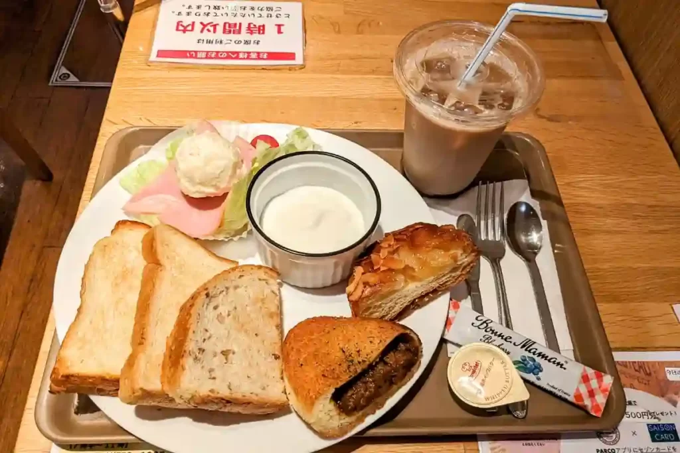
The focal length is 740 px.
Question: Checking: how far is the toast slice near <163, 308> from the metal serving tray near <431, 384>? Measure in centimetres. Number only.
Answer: 17.5

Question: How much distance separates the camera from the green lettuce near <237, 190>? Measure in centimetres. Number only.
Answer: 52.1

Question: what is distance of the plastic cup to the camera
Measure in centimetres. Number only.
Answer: 48.8

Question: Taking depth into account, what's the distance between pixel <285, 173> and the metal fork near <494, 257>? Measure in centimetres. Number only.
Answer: 15.6

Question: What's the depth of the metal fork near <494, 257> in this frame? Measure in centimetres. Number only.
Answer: 51.2

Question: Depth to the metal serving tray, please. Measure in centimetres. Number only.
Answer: 46.5

